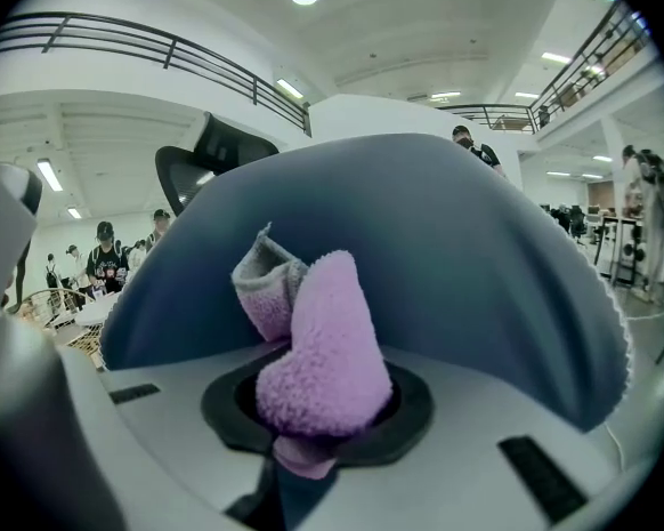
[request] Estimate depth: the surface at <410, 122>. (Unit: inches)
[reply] 87 in
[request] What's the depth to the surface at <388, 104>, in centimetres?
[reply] 225 cm
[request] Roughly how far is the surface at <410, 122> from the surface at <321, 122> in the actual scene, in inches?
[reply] 69 in
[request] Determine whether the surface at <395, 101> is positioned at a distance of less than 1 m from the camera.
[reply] no
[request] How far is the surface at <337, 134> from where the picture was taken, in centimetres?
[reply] 278 cm
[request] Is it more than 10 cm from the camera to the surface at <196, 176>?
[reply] yes
